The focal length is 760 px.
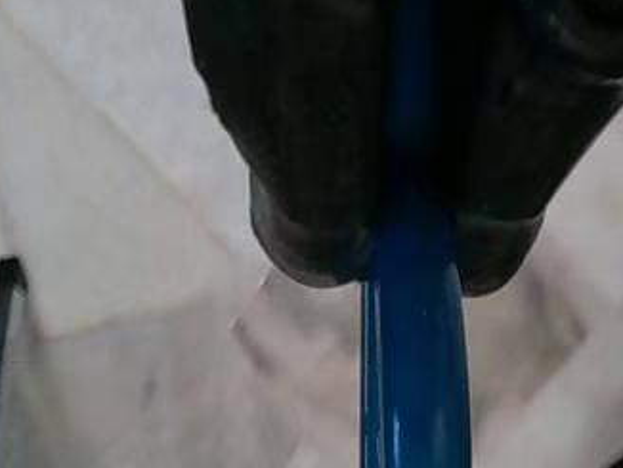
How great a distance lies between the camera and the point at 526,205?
0.079 metres

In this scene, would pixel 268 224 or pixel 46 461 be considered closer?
pixel 268 224

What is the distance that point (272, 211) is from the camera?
80 mm

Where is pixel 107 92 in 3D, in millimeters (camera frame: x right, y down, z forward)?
(-171, -119, 694)

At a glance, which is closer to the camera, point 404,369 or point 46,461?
point 404,369

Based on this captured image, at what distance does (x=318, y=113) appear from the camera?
0.063 metres

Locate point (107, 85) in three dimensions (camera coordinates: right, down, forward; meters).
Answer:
(-0.171, -0.125, 0.692)

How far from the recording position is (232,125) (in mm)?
69

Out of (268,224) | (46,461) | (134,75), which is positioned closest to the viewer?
(268,224)

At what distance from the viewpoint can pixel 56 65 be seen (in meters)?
0.689

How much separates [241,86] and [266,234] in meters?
0.026

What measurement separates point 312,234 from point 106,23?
2.108ft

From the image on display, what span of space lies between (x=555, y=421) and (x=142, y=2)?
563 mm

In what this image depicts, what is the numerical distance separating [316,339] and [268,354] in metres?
0.052

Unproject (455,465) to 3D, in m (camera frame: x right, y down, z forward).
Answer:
(0.015, 0.024, 0.076)

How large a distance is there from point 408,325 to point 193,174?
25.55 inches

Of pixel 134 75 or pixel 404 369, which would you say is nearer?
pixel 404 369

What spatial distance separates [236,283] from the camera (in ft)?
2.465

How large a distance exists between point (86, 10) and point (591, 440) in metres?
0.639

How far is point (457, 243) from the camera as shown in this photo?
0.086m

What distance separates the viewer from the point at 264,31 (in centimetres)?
6.0

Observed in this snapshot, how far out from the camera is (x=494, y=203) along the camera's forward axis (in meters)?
0.079

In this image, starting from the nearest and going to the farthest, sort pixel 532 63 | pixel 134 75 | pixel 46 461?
pixel 532 63, pixel 134 75, pixel 46 461
